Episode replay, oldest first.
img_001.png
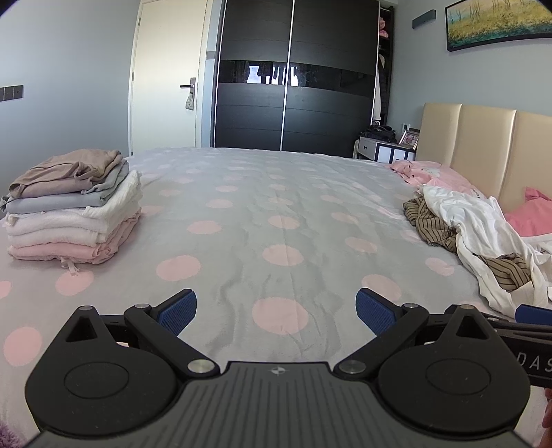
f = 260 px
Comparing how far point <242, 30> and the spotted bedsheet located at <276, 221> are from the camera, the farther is point <242, 30>.
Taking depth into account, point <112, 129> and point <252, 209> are 7.3 feet apart.
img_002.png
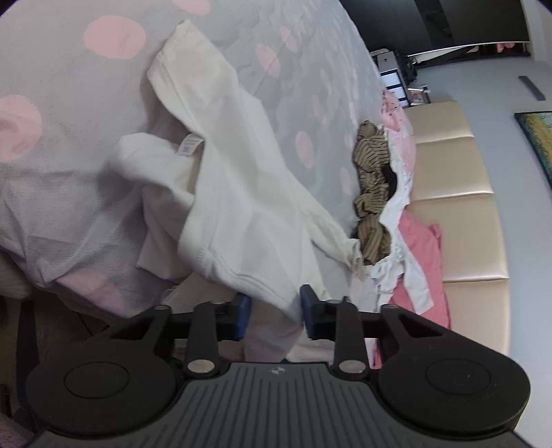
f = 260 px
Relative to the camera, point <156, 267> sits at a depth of 0.7 feet.
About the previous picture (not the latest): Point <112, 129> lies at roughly 6.5 feet from the camera.
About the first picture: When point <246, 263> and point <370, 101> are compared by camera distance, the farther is point <370, 101>.
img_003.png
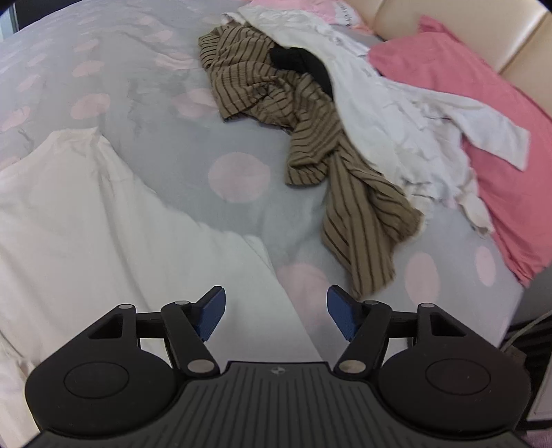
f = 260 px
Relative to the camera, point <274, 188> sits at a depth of 0.9 feet.
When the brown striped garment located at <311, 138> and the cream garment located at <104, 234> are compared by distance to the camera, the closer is the cream garment.
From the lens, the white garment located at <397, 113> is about 1.1 feet away.
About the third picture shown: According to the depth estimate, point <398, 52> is 1.4 feet from the camera.
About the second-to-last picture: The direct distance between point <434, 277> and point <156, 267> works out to 3.1 feet.
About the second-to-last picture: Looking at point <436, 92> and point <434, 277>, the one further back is point <436, 92>.
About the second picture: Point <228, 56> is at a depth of 1.0 feet.
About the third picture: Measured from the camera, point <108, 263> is 0.7 feet away.
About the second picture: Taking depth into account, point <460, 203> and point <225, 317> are 4.5 feet apart.
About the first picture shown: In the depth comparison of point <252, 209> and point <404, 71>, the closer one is point <252, 209>.
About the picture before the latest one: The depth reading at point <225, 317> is 0.3 feet.
